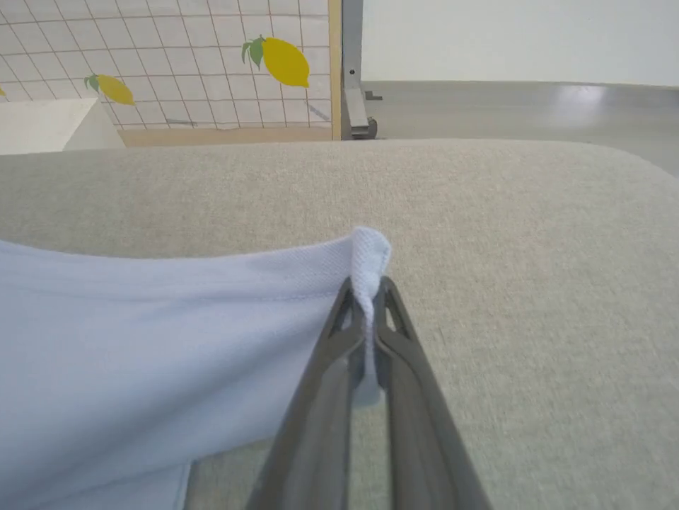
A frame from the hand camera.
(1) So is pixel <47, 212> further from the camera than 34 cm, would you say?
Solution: No
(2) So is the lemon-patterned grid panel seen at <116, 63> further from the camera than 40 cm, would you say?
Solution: Yes
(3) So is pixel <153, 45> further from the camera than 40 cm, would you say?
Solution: Yes
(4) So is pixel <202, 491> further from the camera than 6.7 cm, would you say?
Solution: Yes
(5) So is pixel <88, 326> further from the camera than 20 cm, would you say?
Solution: No
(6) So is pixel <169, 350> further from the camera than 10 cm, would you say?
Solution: Yes
